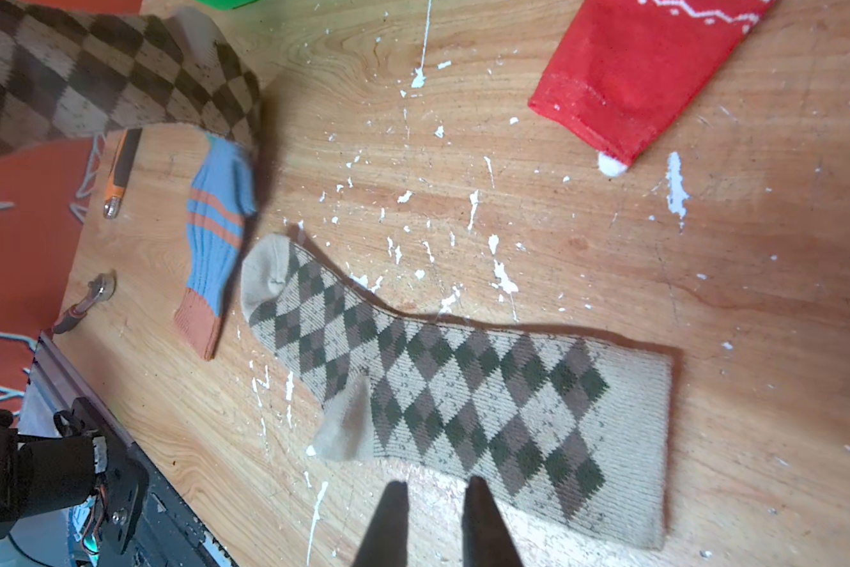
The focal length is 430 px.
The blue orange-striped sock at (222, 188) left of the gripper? yes
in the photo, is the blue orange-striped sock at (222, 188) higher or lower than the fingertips higher
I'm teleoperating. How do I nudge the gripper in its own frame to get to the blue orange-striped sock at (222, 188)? 188 mm left, 27 mm down, 291 mm forward
